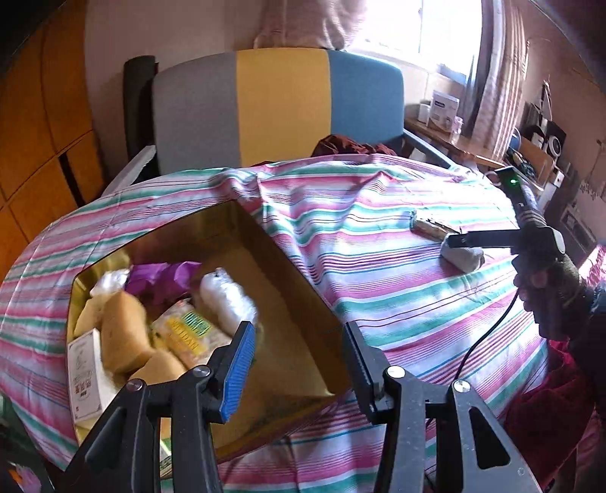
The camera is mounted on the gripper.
In this picture, how far from the camera is the spot at pixel x=441, y=378, in inches? Just the number.
7.6
Depth to the spot at pixel x=412, y=368, please. (in inches) Just the number.
7.9
Compared to the spot at pixel x=197, y=264, how much farther from the lens is the spot at pixel x=406, y=189, in inches? Just the number.
7.9
